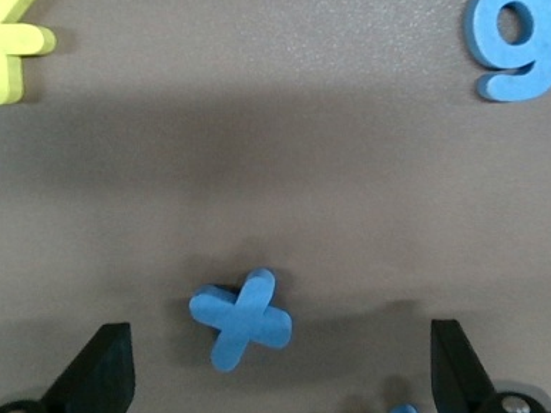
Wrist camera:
Could you tell me how far to the left or right the small blue foam letter at [534, 57] is from the fingers? Tell me briefly. Best guess: 0.069 m to the right.
Report the small blue foam letter at [534, 57]'s offset above or below the gripper's aim line in the end effector's frame. Tell me briefly. Looks like 0.083 m up.
